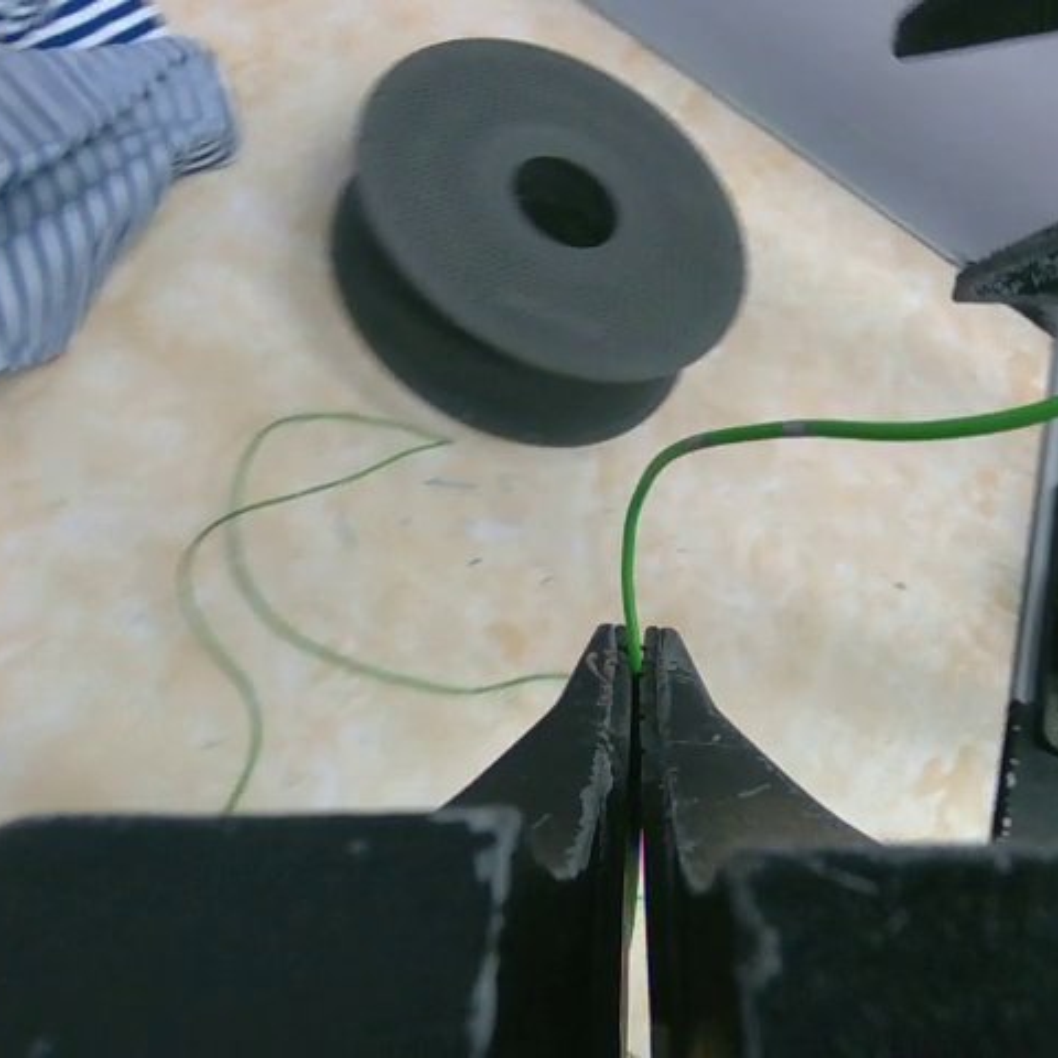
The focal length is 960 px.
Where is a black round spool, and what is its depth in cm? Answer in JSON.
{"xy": [536, 232], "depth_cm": 43.9}
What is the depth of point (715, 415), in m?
0.533
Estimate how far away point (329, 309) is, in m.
0.452
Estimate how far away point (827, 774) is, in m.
0.469
